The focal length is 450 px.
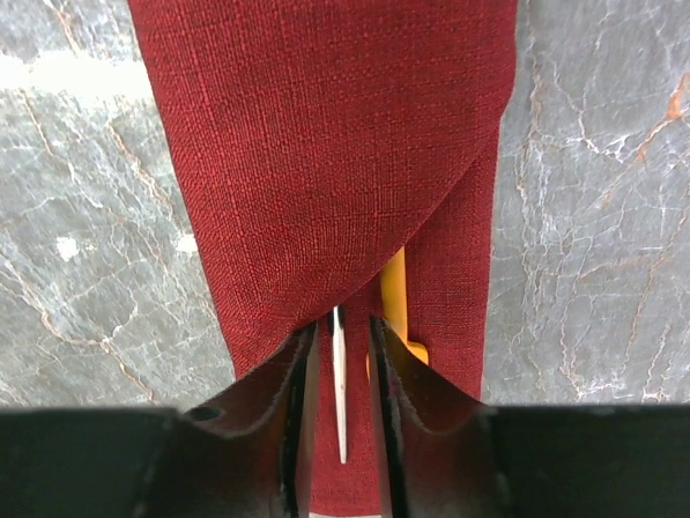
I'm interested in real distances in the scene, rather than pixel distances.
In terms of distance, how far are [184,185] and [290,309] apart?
45mm

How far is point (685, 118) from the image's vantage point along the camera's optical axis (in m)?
0.151

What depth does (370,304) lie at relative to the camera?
0.144m

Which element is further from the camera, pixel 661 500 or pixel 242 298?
pixel 242 298

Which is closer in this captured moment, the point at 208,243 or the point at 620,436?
the point at 620,436

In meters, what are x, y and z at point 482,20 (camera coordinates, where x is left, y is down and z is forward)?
(-0.030, -0.053, 0.099)

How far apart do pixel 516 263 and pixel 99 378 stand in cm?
17.5

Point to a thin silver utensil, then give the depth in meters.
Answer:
(338,385), 0.161 meters

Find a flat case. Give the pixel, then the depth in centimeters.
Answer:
(328,137), 10.7 centimeters

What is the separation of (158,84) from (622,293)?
0.198 metres

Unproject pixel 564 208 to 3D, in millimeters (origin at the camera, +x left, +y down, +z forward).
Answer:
(-81, -19, 166)

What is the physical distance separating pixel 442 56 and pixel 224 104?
50 millimetres

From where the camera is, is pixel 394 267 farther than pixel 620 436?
Yes

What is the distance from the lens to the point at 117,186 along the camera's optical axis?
0.138 metres

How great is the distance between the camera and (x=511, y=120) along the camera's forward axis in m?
0.143

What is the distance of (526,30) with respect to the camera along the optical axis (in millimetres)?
127

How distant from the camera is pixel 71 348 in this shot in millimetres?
172

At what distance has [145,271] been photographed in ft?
0.515

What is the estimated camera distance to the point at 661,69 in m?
0.140
